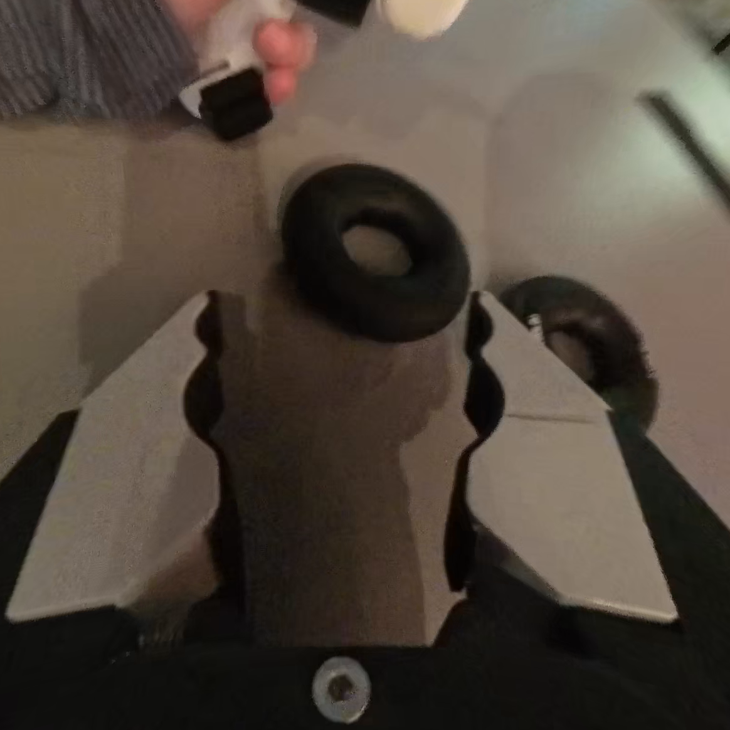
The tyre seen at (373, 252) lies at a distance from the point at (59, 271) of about four inches.
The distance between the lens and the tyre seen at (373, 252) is eight inches.
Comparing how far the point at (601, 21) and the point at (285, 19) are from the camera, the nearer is the point at (285, 19).
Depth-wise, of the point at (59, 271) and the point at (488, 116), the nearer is the point at (59, 271).
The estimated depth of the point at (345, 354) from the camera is seven inches.
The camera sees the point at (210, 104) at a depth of seven inches.
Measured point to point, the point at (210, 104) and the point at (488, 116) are seven inches apart.
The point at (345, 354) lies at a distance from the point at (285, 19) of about four inches.
